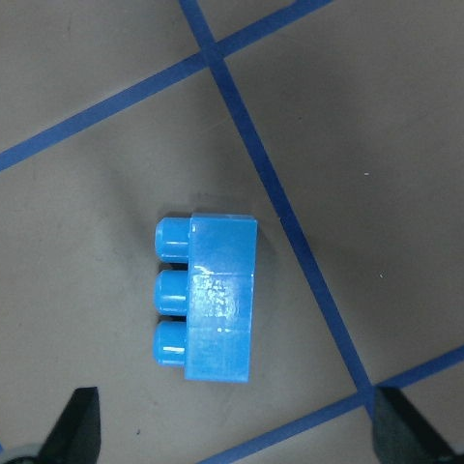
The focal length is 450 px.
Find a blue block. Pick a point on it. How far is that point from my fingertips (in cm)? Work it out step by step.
Where the fingertips would meet: at (239, 394), depth: about 16.0 cm
Blue block: at (212, 294), depth: about 25.2 cm
Ahead = object depth - fingertip depth = 25.2 - 16.0 = 9.2 cm
Right of the fingertips: about -0.8 cm
Down from the fingertips: about -2.3 cm
Straight-line distance = sqrt(ahead^2 + right^2 + down^2) = sqrt(9.2^2 + (-0.8)^2 + (-2.3)^2) = 9.5 cm
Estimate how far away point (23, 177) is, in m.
0.275
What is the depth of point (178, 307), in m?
0.259
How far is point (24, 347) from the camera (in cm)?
29.0
